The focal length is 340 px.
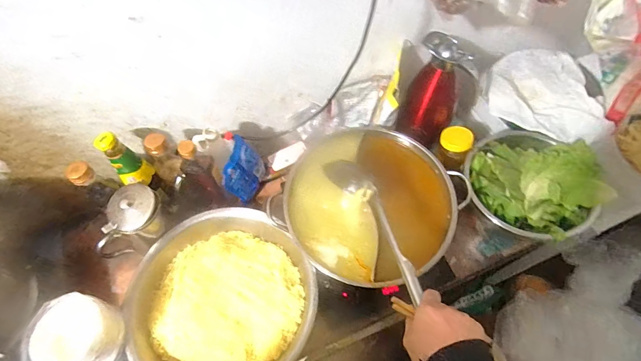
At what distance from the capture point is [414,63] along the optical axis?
83.4 cm

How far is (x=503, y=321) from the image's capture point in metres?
1.095

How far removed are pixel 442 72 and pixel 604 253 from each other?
0.847m

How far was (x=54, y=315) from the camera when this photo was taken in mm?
556

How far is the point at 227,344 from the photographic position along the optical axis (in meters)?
0.646

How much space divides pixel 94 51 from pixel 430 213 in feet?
2.320

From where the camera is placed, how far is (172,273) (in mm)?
708

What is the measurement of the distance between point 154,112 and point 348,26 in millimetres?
434

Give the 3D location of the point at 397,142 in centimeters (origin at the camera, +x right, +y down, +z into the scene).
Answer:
(17.6, -8.6, 77.0)

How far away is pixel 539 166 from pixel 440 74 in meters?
0.291

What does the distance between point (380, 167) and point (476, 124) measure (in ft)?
1.304

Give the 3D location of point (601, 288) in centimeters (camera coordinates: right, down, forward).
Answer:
(89.8, 34.5, 106.8)

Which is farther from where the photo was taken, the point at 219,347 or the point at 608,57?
the point at 608,57

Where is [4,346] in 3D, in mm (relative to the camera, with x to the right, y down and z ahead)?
(-566, 298, 616)

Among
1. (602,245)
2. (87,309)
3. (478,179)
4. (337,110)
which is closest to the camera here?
(87,309)

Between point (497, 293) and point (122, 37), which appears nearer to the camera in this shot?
point (122, 37)

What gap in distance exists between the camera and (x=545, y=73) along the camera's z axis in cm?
87.5

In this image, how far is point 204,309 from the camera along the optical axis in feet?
2.177

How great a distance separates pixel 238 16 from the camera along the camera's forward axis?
0.628 metres

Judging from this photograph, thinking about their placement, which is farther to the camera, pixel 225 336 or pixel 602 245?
pixel 602 245

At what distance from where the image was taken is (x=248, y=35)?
0.659 meters

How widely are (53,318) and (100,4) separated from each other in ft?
1.633

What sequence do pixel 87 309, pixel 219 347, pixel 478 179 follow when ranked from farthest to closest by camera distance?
pixel 478 179 > pixel 219 347 > pixel 87 309
